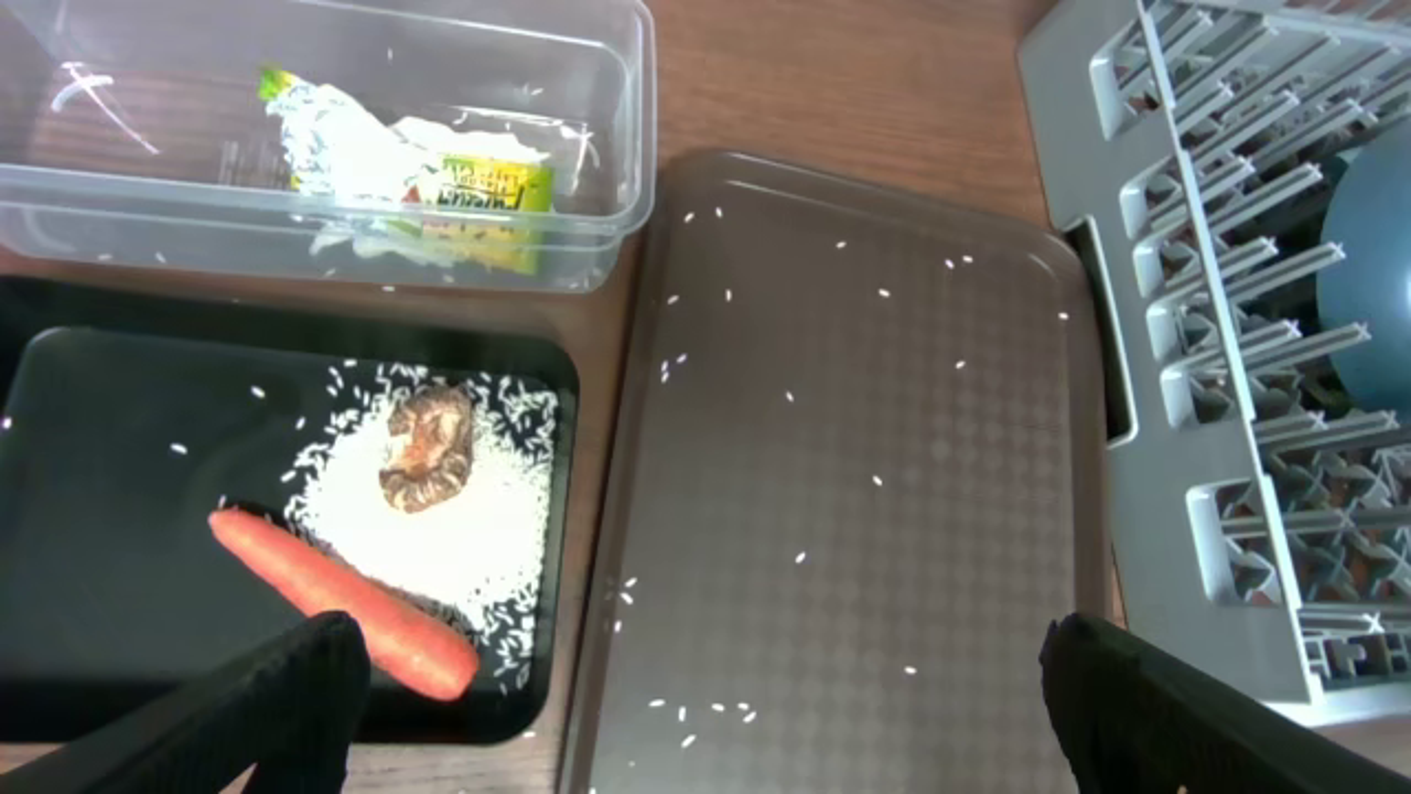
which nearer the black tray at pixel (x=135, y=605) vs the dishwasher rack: black tray
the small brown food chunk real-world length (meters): 0.06
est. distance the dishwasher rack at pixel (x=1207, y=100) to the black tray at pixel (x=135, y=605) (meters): 0.65
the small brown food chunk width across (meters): 0.04
